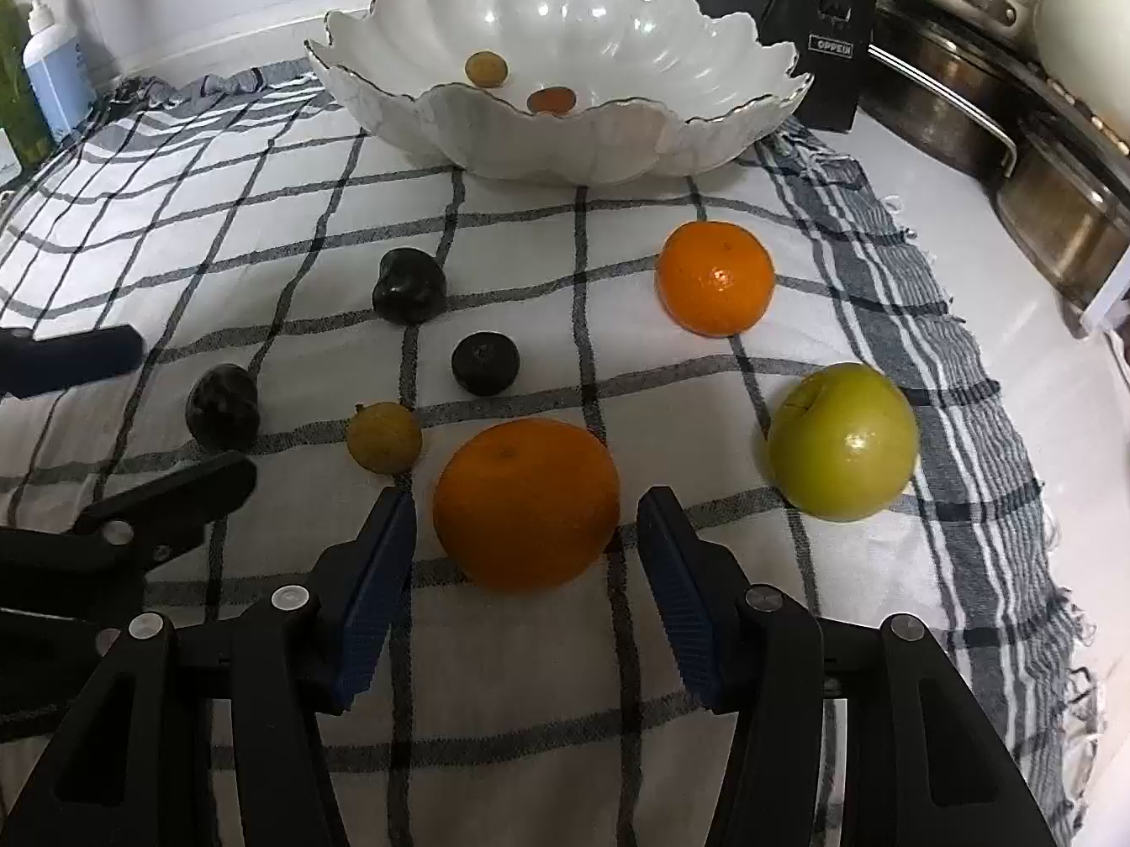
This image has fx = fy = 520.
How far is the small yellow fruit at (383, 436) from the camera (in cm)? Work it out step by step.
True span ≈ 2.1 cm
Endpoints: (383, 402), (383, 474)
Span in pixels = 474 - 402 = 72 px
Distance from the camera = focal length × true span / span in pixels = 520 × 2.1 / 72 = 15.2 cm
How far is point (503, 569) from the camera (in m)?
0.111
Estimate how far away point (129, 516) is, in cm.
8.4
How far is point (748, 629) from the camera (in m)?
0.069
